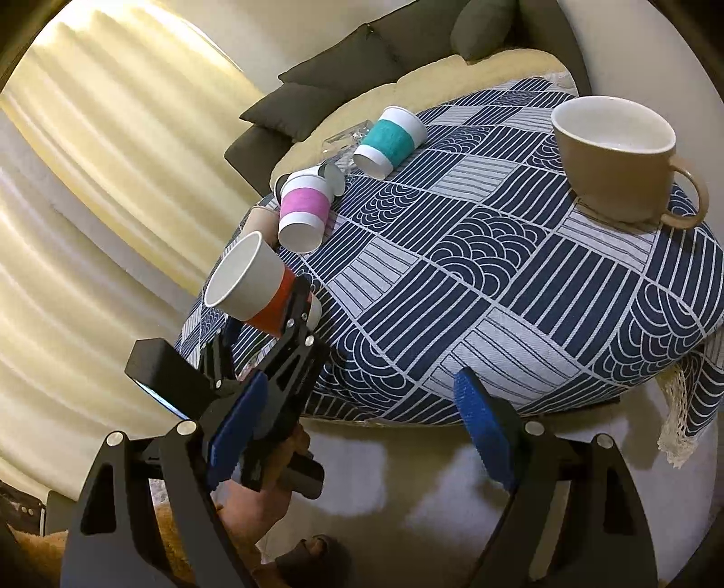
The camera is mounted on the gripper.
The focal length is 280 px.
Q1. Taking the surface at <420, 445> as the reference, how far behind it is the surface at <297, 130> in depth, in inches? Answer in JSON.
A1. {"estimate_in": 17.6}

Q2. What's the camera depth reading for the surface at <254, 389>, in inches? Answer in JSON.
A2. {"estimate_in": 3.9}

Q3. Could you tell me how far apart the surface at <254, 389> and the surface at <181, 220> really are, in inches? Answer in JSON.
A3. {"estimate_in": 44.7}

